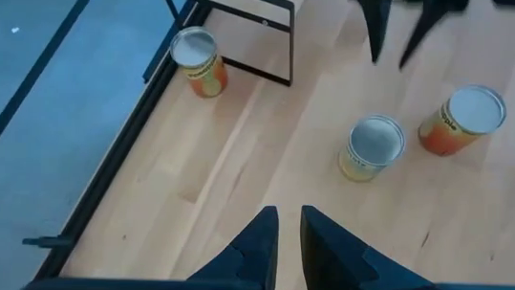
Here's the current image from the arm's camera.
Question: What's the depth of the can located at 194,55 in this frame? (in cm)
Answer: 45.1cm

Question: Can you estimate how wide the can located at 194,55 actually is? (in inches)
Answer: 2.2in

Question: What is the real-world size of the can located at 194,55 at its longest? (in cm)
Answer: 11.4cm

